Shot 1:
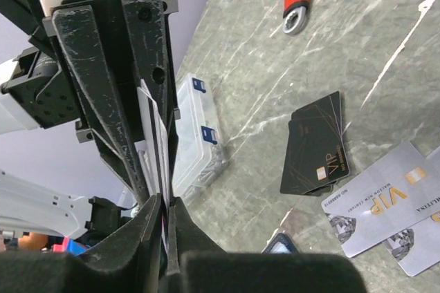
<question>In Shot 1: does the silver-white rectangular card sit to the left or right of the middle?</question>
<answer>right</answer>
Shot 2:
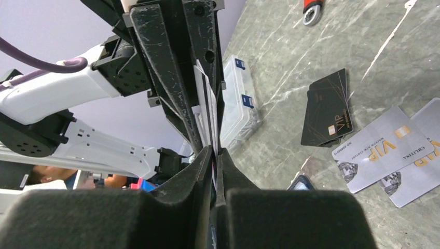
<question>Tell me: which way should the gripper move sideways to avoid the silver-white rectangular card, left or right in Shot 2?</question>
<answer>left</answer>
